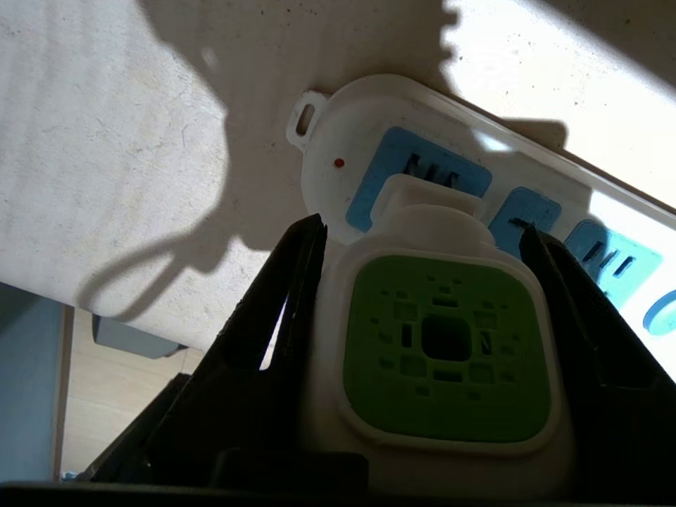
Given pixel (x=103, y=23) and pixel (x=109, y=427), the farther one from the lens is pixel (x=109, y=427).
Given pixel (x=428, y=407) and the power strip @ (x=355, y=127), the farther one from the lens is the power strip @ (x=355, y=127).
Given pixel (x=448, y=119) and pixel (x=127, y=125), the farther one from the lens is pixel (x=127, y=125).
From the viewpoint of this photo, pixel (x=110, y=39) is 15.3 centimeters away.
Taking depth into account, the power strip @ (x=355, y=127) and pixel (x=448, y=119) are 2.9 centimeters apart.
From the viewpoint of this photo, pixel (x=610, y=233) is 15.1 centimeters away.
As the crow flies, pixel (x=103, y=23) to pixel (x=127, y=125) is 3.3 centimeters.
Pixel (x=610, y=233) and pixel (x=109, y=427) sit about 169.2 centimeters from each other.
